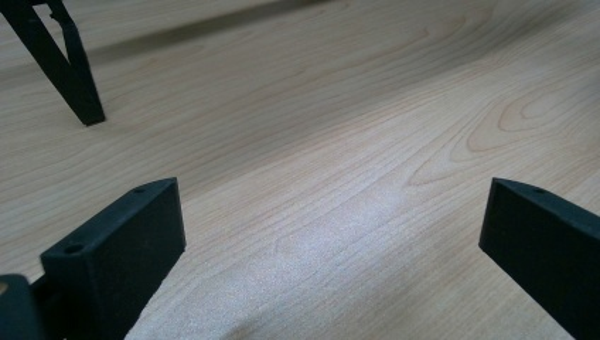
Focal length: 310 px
Query: What's the 3D distance point (x=362, y=106) to point (x=316, y=264) in mm? Return JSON.
Result: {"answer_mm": 96}
Query: What's the 3D distance point (x=241, y=190) to point (x=529, y=24) in mm? Return JSON.
Result: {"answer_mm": 258}
Query: What's the 3D distance point (x=210, y=196) to point (x=382, y=43) in mm? Return JSON.
Result: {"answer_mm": 170}
Query: How far back from the lens is point (x=241, y=190) in mm? Return JSON.
Result: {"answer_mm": 129}
